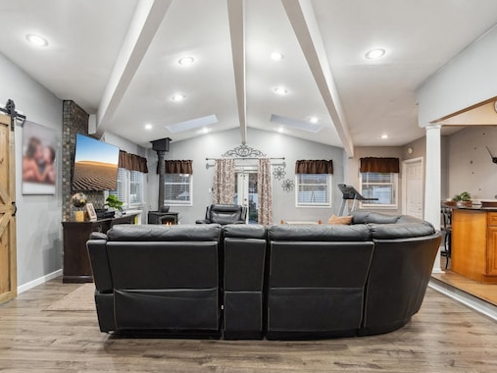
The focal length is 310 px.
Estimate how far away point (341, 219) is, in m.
4.574
